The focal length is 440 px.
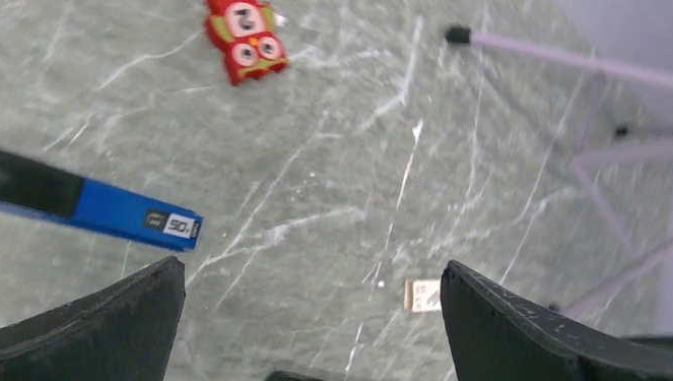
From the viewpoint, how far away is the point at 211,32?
1.120ft

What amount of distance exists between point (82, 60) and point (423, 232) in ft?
1.11

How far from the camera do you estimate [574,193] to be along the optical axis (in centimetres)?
62.0

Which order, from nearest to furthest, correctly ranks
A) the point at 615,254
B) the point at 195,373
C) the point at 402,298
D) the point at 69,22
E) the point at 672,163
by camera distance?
the point at 69,22
the point at 195,373
the point at 402,298
the point at 615,254
the point at 672,163

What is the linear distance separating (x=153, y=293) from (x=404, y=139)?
0.36m

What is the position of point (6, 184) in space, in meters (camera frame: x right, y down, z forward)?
(-0.173, -0.003, 0.226)

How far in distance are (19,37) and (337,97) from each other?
0.798 feet

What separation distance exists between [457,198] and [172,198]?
12.04 inches

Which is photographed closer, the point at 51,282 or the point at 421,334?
the point at 51,282

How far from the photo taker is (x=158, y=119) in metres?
0.32

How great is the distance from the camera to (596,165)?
2.157 feet

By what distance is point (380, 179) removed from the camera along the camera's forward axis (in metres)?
0.43

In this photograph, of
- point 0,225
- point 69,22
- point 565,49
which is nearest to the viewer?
point 0,225

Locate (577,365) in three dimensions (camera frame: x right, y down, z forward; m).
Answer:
(0.037, 0.027, 0.067)

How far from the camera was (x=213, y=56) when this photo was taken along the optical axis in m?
0.35

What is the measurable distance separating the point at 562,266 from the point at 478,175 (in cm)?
20.7

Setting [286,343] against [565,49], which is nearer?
[286,343]

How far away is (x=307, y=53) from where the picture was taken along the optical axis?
15.67 inches

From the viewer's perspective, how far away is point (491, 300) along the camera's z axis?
0.338ft

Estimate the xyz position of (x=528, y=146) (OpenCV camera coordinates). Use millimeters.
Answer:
(247, -56, 569)

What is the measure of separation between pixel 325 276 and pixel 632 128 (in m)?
0.62

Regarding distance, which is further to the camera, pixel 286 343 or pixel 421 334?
pixel 421 334

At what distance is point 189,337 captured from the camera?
1.065 ft
